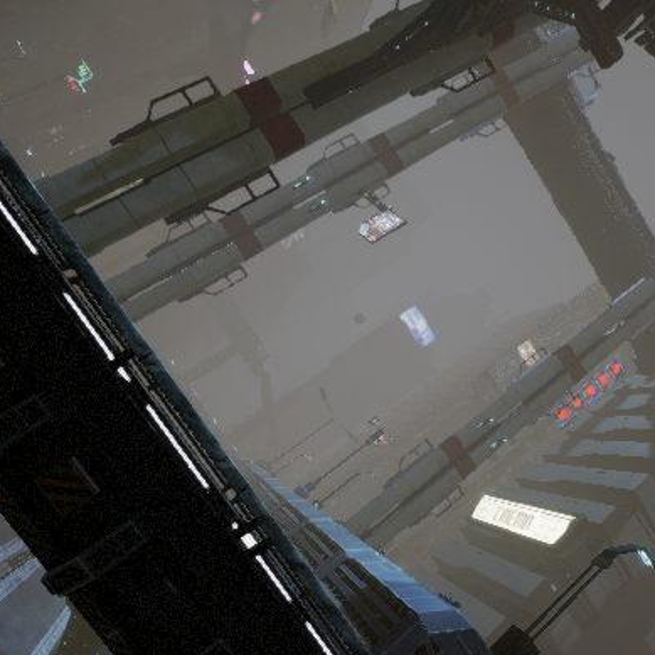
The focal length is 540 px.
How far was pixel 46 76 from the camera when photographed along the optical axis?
7099cm

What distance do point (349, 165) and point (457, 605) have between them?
22324 mm

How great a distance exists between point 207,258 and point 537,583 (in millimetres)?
23514

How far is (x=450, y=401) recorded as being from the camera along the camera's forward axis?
2922 inches

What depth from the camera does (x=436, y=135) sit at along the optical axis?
30399 mm

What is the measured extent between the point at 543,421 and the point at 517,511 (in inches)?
1095

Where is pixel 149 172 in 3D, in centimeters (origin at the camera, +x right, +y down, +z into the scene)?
(-481, -416, 1606)

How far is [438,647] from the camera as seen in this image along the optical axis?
33.0ft

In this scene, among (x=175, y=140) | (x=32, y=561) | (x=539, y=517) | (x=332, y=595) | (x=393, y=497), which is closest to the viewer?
(x=332, y=595)

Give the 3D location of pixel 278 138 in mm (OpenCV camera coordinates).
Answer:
(-1297, -5376, 16542)

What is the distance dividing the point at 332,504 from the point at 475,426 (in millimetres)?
45237

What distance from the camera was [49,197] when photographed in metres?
14.9

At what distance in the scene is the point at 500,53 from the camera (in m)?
36.6

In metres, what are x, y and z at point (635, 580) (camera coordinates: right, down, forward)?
(17.44, 14.31, 27.47)

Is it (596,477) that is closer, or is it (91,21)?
(596,477)

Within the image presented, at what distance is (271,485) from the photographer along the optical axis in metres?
34.4

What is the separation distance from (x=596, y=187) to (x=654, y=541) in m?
22.7

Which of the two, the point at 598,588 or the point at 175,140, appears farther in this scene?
the point at 598,588

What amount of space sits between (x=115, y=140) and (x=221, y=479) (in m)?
11.2

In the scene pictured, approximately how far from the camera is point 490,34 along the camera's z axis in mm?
18934

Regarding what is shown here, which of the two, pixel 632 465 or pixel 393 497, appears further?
pixel 632 465

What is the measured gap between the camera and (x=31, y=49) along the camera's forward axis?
71258 mm

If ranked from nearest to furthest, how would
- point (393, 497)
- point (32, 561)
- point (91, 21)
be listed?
point (393, 497), point (32, 561), point (91, 21)
